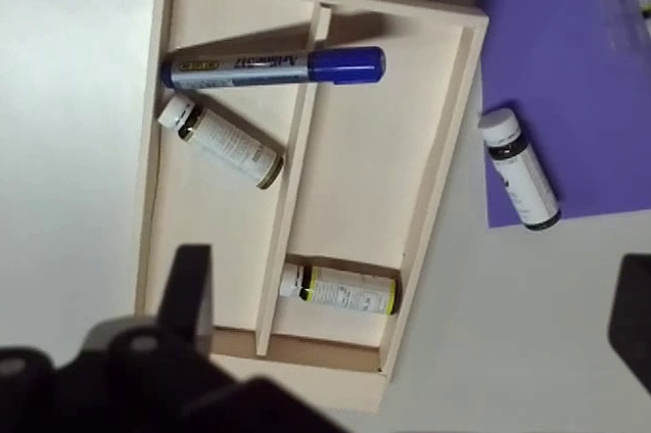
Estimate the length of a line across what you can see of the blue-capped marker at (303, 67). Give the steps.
True size ≈ 12.9 cm
Edges: (160, 75), (384, 64)
Size in pixels = √((384 − 160)² + (75 − 64)²) = 224 px
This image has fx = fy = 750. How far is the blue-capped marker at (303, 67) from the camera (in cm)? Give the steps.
Distance = focal length × true size / size in pixels = 750 × 12.9 / 224 = 43.2 cm
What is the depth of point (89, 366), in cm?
11.7
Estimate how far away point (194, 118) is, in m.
0.440
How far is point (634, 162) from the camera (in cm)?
46.3
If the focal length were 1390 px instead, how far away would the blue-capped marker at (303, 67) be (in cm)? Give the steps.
Distance = focal length × true size / size in pixels = 1390 × 12.9 / 224 = 80.0 cm
